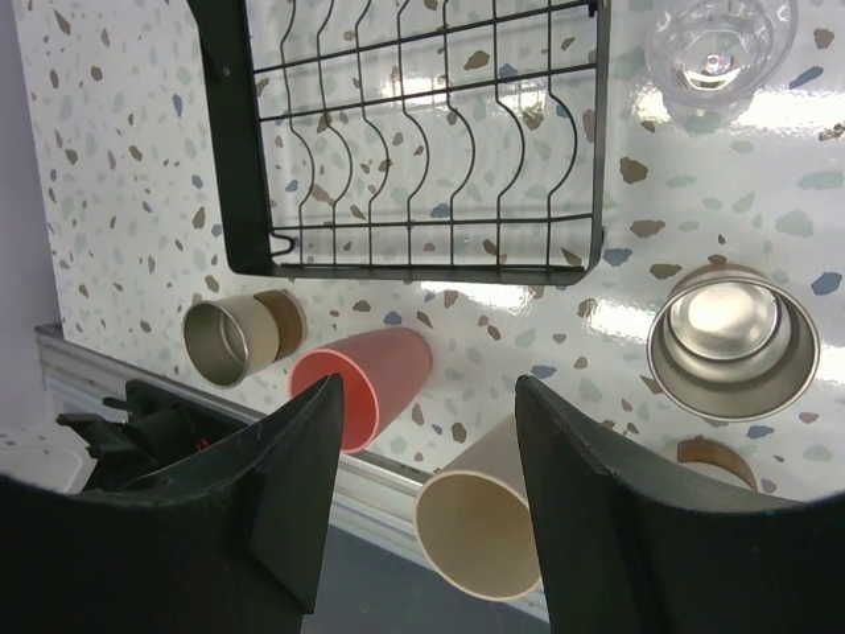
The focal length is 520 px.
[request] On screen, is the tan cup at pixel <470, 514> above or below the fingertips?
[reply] Below.
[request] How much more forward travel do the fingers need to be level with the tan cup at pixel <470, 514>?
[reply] Around 0.05 m.
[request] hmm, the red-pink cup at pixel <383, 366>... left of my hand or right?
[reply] Left.
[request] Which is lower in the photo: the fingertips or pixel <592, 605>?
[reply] Pixel <592, 605>.
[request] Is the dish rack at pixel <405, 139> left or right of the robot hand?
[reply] Left.
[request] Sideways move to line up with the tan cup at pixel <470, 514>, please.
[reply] 0.03 m right.
